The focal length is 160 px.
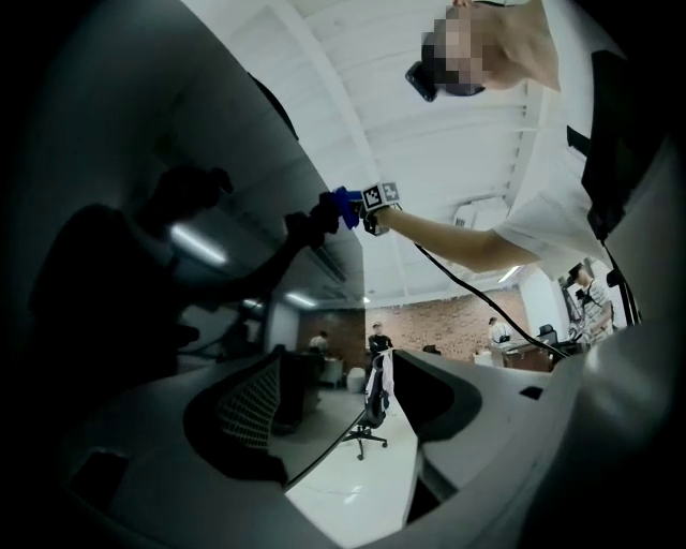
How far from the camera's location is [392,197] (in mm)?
379
